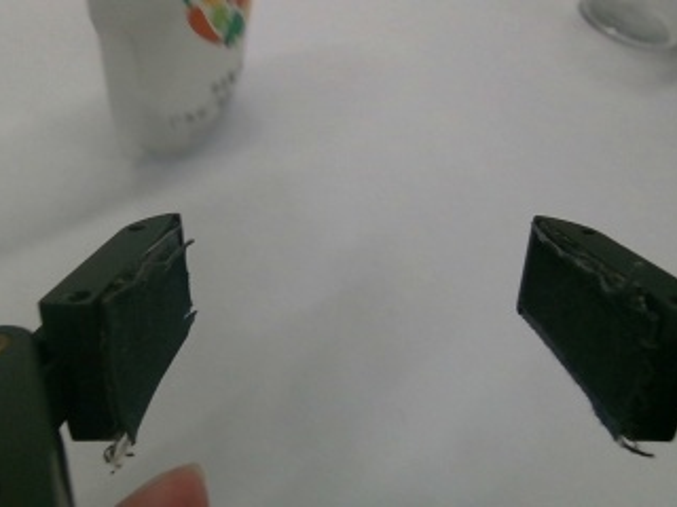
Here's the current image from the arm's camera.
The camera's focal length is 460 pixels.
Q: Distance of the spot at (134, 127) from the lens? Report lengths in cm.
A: 18.6 cm.
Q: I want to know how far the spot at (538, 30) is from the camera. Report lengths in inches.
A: 12.7 in.
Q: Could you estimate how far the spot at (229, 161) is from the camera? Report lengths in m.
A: 0.206 m.
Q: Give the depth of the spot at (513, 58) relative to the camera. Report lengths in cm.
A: 29.7 cm.
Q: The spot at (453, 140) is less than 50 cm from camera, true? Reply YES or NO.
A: YES.
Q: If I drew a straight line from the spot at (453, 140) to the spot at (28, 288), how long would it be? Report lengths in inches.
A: 7.9 in.
